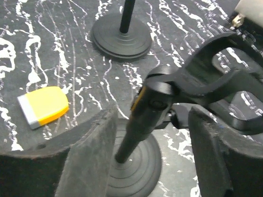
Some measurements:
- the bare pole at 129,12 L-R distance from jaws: left: 4.0 cm
